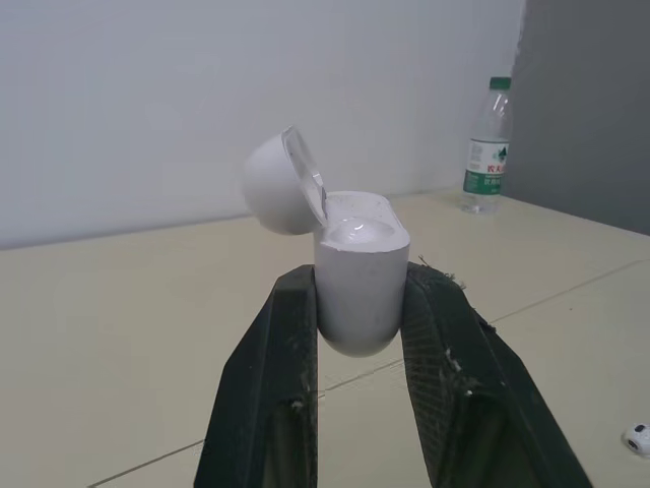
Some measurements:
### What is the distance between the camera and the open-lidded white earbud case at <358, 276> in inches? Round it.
The camera is separated from the open-lidded white earbud case at <358, 276> by 3 inches.

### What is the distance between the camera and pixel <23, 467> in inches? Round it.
The camera is separated from pixel <23, 467> by 9 inches.

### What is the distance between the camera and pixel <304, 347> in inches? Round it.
The camera is separated from pixel <304, 347> by 3 inches.

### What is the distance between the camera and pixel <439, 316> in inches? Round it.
The camera is separated from pixel <439, 316> by 3 inches.

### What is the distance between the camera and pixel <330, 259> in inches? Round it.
The camera is separated from pixel <330, 259> by 3 inches.

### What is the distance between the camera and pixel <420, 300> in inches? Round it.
The camera is separated from pixel <420, 300> by 3 inches.

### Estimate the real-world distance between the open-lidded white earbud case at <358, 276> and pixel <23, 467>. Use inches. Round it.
The distance separating the open-lidded white earbud case at <358, 276> and pixel <23, 467> is roughly 10 inches.

